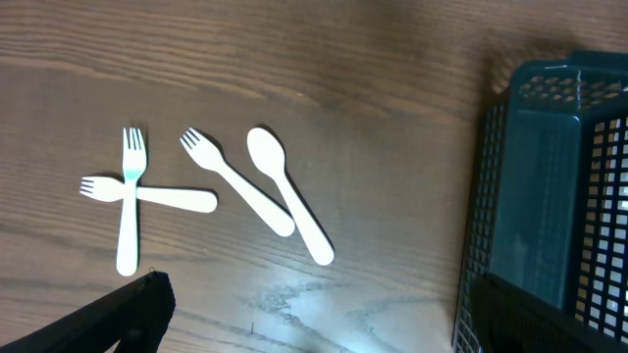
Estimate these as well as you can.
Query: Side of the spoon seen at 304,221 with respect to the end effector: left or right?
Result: left
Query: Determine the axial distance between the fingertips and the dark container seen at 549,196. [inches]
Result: ~8.3 inches
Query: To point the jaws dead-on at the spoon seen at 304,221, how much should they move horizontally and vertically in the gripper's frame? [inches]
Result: 0.5 inches to the left, 4.7 inches down
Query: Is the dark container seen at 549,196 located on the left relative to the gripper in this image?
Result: no
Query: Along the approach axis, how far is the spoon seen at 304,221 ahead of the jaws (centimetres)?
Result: ~21.2 centimetres
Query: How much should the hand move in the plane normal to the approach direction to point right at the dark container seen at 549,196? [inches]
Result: 9.4 inches to the right, 3.5 inches down
